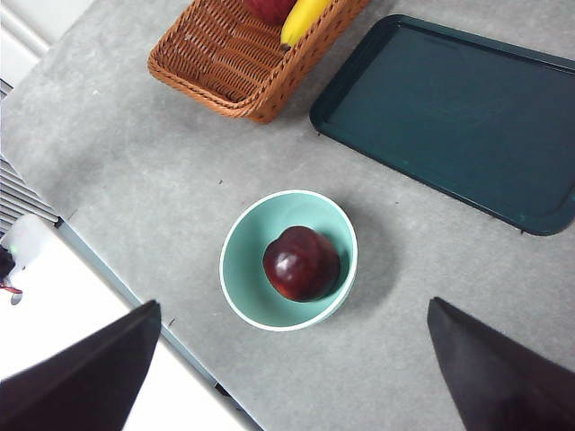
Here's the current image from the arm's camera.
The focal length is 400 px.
Prompt: What forward distance along the gripper's pointing direction separates the fingertips from the plum? Tell me briefly.
Response: Around 18.0cm to go.

Prompt: Tell me the gap between the fingertips and the teal bowl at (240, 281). Tell me briefly.
Response: Estimated at 25.1cm.

Prompt: How far should you strafe to line up with the dark flat tray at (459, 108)? Tell me briefly.
Response: 15.6cm to the right or so.

Prompt: Hand frame: the dark flat tray's up/down offset from the tool axis? Tell me briefly.
Response: 2.6cm up in the wrist view.

Prompt: How much lateral travel brings the tool tip in line with the plum? Tell me briefly.
Response: Maybe 0.5cm to the right.

Prompt: Would the hand remain short of the dark flat tray following a 73cm forward move along its axis?
Response: No.

